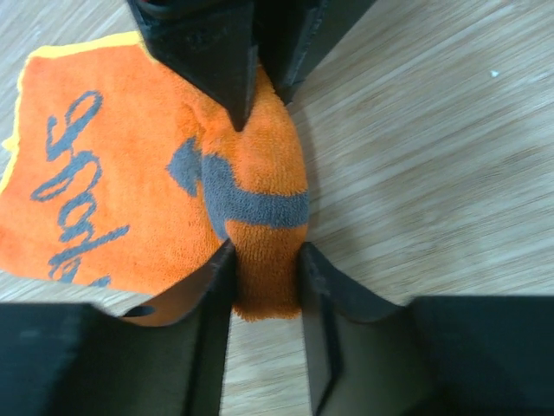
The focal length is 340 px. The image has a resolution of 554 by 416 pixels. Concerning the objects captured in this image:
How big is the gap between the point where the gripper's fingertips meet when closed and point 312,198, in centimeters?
3.0

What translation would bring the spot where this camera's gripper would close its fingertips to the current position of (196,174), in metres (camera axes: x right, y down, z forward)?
(-0.035, -0.035, 0.011)

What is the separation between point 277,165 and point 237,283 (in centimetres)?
4.9

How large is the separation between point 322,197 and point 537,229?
7.9cm

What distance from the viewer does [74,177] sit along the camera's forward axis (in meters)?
0.20

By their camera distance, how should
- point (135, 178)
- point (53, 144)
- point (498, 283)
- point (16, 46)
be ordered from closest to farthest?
1. point (498, 283)
2. point (135, 178)
3. point (53, 144)
4. point (16, 46)

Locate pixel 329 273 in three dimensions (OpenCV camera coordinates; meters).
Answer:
(0.016, 0.020, 0.106)

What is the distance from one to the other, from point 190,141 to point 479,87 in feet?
0.41

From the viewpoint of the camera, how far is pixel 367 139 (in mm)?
141

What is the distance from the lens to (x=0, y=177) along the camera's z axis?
0.24 m

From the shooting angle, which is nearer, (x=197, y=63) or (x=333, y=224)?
(x=197, y=63)

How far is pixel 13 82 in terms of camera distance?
0.771ft

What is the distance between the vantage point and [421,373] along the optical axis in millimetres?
37

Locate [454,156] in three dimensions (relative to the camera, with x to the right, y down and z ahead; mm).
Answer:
(67, -20, 128)

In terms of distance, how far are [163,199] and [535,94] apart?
0.529ft

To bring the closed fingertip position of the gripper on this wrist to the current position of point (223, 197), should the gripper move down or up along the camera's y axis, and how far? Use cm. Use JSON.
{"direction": "up", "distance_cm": 2.3}

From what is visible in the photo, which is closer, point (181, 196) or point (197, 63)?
point (197, 63)

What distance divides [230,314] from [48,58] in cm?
19.5

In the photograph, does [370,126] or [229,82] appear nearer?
[229,82]

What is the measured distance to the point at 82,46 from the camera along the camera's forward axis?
19.6 centimetres

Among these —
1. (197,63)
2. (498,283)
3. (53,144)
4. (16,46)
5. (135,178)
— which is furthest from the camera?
(16,46)

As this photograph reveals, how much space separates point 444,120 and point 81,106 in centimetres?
18.8

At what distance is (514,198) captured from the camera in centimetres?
12.1

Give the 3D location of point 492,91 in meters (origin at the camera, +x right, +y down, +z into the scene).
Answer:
(0.078, -0.043, 0.123)

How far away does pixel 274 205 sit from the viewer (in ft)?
0.42

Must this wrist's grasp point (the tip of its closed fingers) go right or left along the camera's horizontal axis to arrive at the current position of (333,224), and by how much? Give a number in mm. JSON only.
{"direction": "right", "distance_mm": 28}

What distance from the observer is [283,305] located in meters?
0.14
